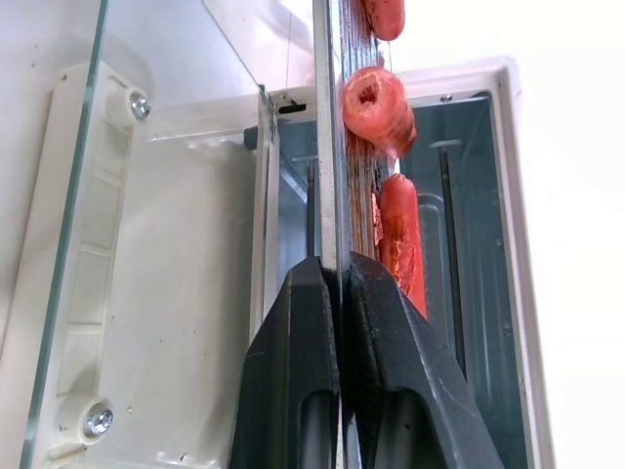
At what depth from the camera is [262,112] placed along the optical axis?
0.265m

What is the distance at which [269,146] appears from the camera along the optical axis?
26.6 centimetres

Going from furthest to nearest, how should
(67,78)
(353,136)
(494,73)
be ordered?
(494,73) → (67,78) → (353,136)

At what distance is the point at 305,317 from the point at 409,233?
103mm

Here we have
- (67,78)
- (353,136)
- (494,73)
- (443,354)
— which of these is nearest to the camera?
(443,354)

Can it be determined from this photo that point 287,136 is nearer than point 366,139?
No

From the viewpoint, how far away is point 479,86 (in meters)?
0.243

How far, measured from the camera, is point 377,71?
104 mm

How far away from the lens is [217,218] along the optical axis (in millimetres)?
281

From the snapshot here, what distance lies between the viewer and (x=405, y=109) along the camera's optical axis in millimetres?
119

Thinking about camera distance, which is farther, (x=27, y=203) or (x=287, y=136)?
(x=287, y=136)

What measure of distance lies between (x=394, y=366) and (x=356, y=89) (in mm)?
73

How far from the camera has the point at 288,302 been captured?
0.070m

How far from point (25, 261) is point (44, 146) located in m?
0.045

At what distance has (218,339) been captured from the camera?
0.860 feet

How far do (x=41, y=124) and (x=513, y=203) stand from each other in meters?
0.235

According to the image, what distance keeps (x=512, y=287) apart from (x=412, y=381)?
185 millimetres

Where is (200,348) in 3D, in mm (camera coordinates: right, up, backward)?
(-67, -72, -242)

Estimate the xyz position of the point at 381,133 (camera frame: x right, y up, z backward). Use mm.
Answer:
(22, 30, -113)

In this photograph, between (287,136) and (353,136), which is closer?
(353,136)

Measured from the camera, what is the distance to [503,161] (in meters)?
0.227

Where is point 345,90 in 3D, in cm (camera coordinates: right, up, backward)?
(1.0, 3.8, -10.2)

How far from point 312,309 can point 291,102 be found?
0.233 metres
